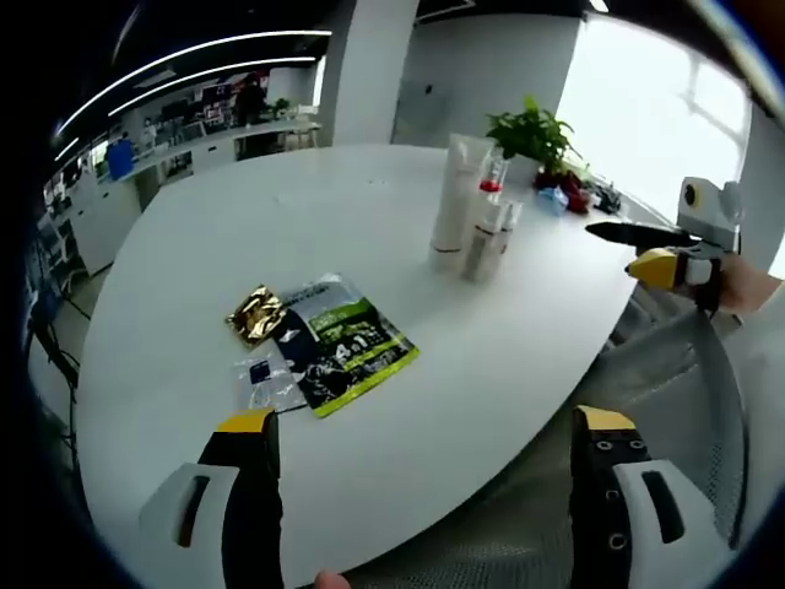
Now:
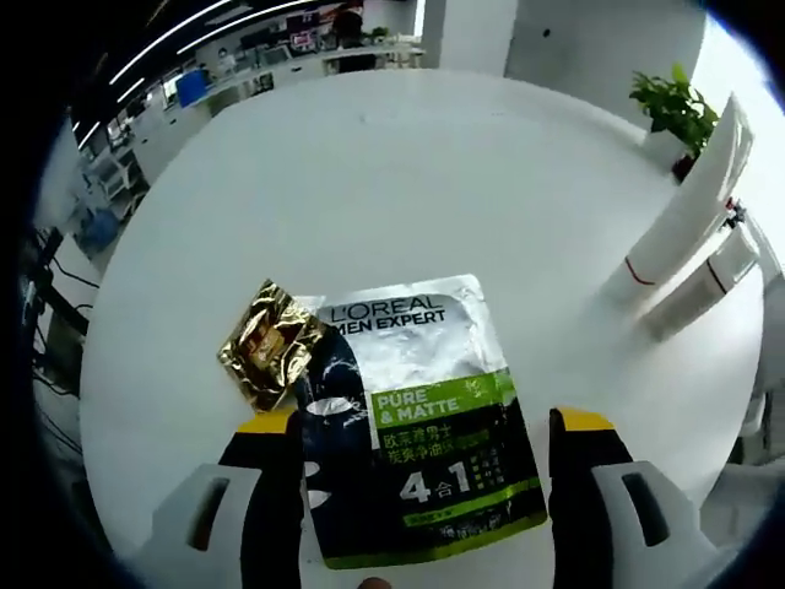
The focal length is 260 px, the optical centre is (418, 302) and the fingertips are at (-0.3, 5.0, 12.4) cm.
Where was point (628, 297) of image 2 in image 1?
[445, 264]
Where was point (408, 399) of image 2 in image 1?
[325, 318]
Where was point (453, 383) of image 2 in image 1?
[342, 307]
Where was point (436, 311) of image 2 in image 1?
[329, 286]
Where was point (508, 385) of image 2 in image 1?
[367, 302]
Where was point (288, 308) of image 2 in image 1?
[270, 299]
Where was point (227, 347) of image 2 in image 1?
[232, 316]
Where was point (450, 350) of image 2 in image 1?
[338, 297]
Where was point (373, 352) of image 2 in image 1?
[305, 307]
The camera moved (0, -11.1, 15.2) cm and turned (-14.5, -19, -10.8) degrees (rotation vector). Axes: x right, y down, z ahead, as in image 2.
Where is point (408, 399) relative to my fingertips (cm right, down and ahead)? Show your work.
In image 1: (325, 318)
Lens distortion: small
With the camera's turn undone = (325, 318) rotated by (14.5, 19, 10.8) degrees = (419, 243)
Shift in y = 243 - 399 = -156 px
Pixels from centre = 243 - 302 = -59 px
Depth = (focal length * move down - pixels from centre * move ahead) / shift = (260 * (-11.1) - (-59) * 15.2) / (-156) = (-2886 - (-896.8)) / (-156) = -1989.2 / (-156) = 12.8 cm
Right of the camera ≈ -0.5 cm
Down from the camera ≈ 5.0 cm
Offset = (right, down, depth) - fingertips = (-0.5, 5.0, 12.8) - (-0.3, 5.0, 12.4) = (-0.2, 0.0, 0.4) cm
Between the fingers? yes
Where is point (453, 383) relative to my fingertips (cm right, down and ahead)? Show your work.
In image 1: (342, 307)
Lens distortion: small
With the camera's turn undone = (342, 307) rotated by (14.5, 19, 10.8) degrees = (436, 235)
Shift in y = 235 - 383 = -148 px
Pixels from centre = 235 - 302 = -67 px
Depth = (focal length * move down - pixels from centre * move ahead) / shift = (260 * (-11.1) - (-67) * 15.2) / (-148) = (-2886 - (-1018.4)) / (-148) = -1867.6 / (-148) = 12.6 cm
Right of the camera ≈ 1.8 cm
Down from the camera ≈ 4.1 cm
Offset = (right, down, depth) - fingertips = (1.8, 4.1, 12.6) - (-0.3, 5.0, 12.4) = (2.1, -0.9, 0.2) cm
Between the fingers? maybe
